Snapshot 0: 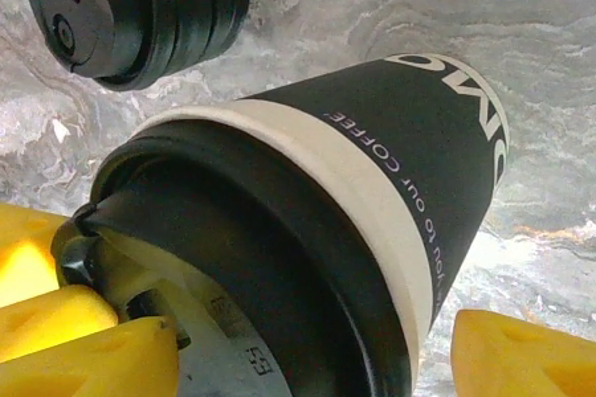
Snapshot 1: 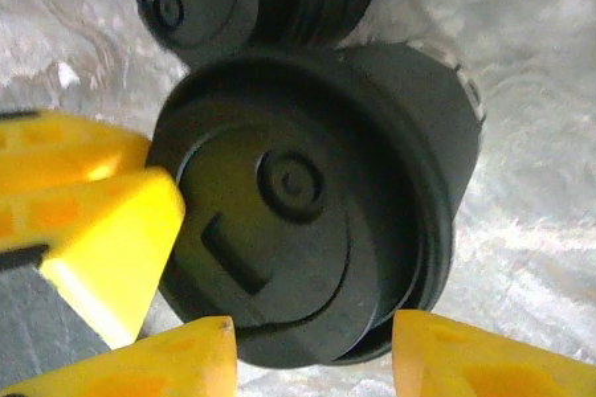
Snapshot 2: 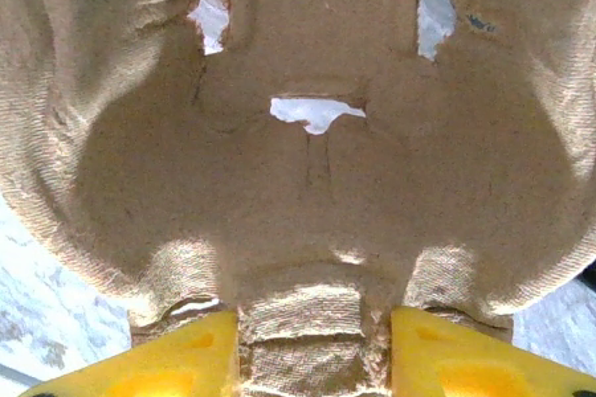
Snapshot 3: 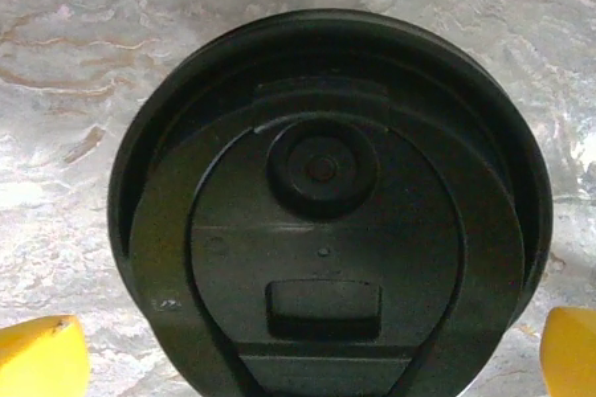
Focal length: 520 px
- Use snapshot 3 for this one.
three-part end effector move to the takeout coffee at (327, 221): 0.2 centimeters right, 2.0 centimeters up and 0.7 centimeters forward
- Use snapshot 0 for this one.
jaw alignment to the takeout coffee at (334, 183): 0.4 centimeters right and 2.2 centimeters up
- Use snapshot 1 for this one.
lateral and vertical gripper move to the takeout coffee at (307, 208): 0.1 centimeters left and 0.6 centimeters up
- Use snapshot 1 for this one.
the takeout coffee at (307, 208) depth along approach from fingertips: 3.3 centimeters
